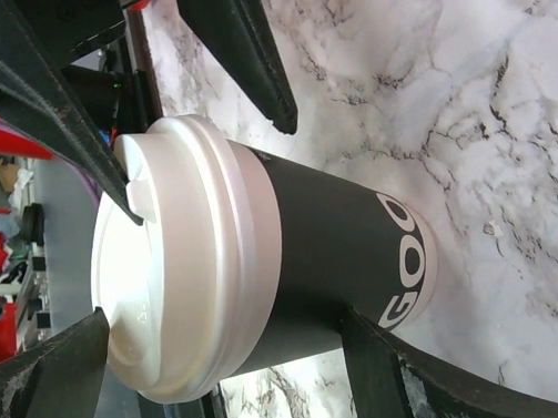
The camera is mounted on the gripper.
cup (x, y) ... 330,255
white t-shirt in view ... nope
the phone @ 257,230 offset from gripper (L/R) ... not found
